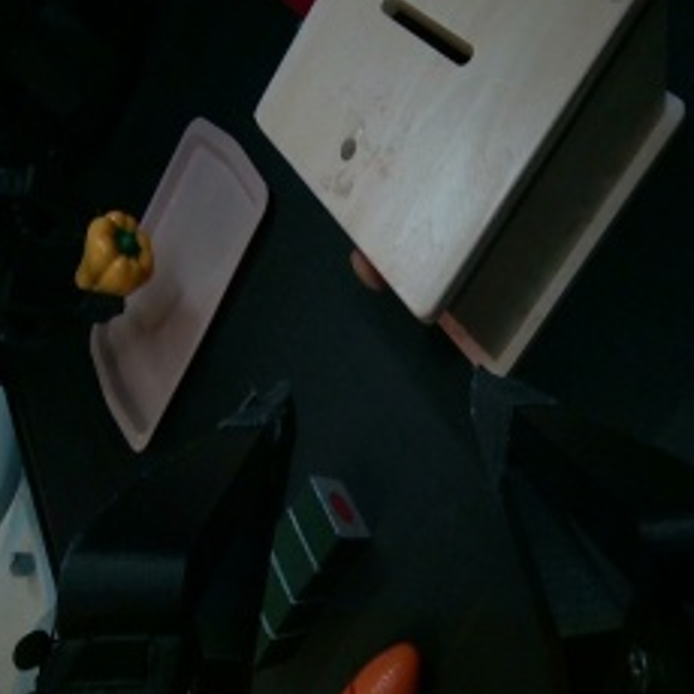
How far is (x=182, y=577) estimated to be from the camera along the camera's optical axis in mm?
71

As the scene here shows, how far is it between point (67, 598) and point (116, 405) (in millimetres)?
493

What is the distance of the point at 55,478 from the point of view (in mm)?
569

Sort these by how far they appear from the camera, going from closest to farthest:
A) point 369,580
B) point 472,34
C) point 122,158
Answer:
1. point 472,34
2. point 369,580
3. point 122,158

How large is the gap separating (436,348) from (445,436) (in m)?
0.048

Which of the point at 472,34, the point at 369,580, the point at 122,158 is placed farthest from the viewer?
the point at 122,158

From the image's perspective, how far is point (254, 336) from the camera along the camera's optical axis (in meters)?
0.434

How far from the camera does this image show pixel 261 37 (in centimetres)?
48.6

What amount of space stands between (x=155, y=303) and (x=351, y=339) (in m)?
0.256

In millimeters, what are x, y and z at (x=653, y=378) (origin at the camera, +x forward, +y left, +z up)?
(265, -176, -14)

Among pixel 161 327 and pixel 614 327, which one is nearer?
pixel 614 327

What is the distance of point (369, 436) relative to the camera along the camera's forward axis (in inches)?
13.94

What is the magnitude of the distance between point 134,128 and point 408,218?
53.3cm

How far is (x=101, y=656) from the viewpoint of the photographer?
0.231ft

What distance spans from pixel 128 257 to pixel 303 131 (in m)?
0.243

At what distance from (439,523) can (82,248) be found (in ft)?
1.136

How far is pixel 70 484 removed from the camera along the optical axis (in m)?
0.552

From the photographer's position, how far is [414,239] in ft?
0.731

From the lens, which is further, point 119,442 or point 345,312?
point 119,442

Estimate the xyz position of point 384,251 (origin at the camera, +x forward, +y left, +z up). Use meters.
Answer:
(0.231, -0.018, 0.035)

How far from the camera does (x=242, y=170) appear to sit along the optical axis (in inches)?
18.31

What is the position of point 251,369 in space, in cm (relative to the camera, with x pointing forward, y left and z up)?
(43.1, 8.5, -1.5)
